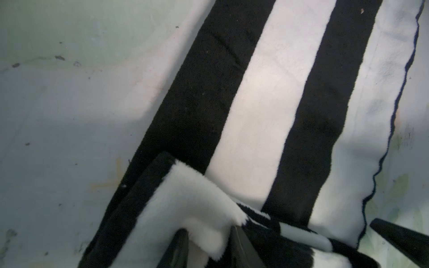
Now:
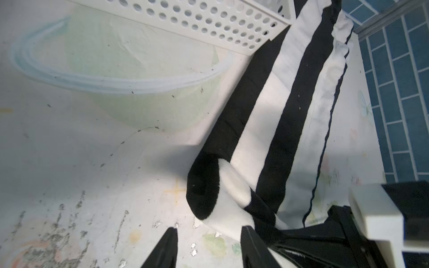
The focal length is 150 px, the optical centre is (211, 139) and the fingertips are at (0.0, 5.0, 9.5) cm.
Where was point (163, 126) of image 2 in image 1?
[76, 54]
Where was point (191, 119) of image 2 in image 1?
[140, 39]
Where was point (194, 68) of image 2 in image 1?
out of view
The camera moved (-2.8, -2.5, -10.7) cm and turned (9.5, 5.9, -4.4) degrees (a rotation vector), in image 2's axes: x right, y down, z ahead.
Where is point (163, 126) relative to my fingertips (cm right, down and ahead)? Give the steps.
Same point in image 1: (76, 54)
Lens distortion: small
With the camera's turn undone = (76, 54) rotated by (-9.5, -5.9, 4.4) degrees = (65, 67)
Shift in x = 65 − 163 = -98 px
Pixels from centre = 65 − 211 = -146 px
Depth = (focal length × move right − pixels from centre × move ahead) / shift = (150 × (-2.8) − (-146) × (-10.7)) / (-98) = (-420 − 1562.2) / (-98) = -1982.2 / (-98) = 20.2 cm
Right of the camera ≈ -6.4 cm
Down from the camera ≈ -1.6 cm
From the fingertips = (right, down, depth) − fingertips = (-6.4, -1.6, 20.2) − (0.0, 5.0, 9.5) = (-6.4, -6.6, 10.7) cm
Between the fingers? no
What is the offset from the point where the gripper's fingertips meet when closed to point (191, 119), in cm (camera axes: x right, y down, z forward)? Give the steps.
Same point in image 1: (140, 39)
Lens distortion: small
With the camera's turn undone = (140, 39) rotated by (-9.5, -5.9, 4.4) degrees = (135, 62)
Shift in y = 62 − 119 = -57 px
Pixels from centre = 62 − 139 = -77 px
Depth = (focal length × move down − pixels from centre × move ahead) / shift = (150 × (-2.5) − (-77) × (-10.7)) / (-57) = (-375 − 823.9) / (-57) = -1198.9 / (-57) = 21.0 cm
Right of the camera ≈ -2.7 cm
Down from the camera ≈ -2.6 cm
From the fingertips = (right, down, depth) − fingertips = (-2.7, -2.6, 21.0) − (0.0, 5.0, 9.5) = (-2.7, -7.6, 11.5) cm
Between the fingers? no
